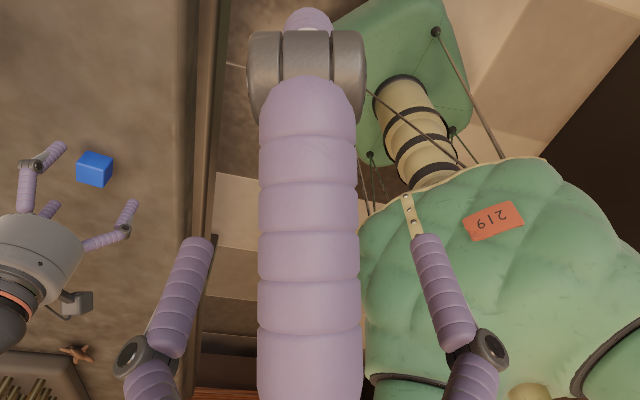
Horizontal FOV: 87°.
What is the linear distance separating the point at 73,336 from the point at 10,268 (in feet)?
1.964

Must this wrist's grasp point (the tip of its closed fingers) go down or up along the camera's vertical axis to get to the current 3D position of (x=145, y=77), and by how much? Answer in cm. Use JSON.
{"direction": "up", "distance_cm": 13.4}

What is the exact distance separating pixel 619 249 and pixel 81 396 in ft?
3.983

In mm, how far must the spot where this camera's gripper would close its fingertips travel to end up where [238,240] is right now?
1763

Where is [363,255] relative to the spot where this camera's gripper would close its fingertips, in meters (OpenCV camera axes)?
(0.074, 0.092, 0.416)

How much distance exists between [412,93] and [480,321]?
716 millimetres

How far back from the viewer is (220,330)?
2467 millimetres

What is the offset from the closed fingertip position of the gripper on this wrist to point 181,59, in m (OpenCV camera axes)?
(-0.149, -0.151, 0.241)

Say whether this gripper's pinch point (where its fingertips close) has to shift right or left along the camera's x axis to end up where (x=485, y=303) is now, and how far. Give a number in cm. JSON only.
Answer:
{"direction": "right", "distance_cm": 19.7}

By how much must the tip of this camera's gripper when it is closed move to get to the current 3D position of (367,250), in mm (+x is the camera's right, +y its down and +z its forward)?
(78, 83, 405)

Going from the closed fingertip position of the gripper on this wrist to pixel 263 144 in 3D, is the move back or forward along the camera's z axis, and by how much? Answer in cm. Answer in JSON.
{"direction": "back", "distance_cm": 8.7}

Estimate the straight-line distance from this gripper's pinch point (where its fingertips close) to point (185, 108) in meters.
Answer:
0.347

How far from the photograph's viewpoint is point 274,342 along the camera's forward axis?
0.040 metres

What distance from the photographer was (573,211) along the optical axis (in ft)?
1.350

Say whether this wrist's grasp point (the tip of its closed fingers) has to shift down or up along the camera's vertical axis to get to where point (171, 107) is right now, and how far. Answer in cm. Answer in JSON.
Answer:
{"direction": "up", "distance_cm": 10.7}

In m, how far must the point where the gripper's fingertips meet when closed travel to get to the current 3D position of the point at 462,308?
0.069

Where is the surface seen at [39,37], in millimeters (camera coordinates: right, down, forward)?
(-289, -167, 350)

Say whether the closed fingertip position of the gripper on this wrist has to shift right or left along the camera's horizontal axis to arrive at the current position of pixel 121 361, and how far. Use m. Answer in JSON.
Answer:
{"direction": "left", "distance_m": 0.061}

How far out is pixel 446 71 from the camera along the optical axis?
104.3 cm

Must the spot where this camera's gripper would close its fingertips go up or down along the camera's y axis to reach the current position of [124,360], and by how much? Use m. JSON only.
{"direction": "down", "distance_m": 0.054}
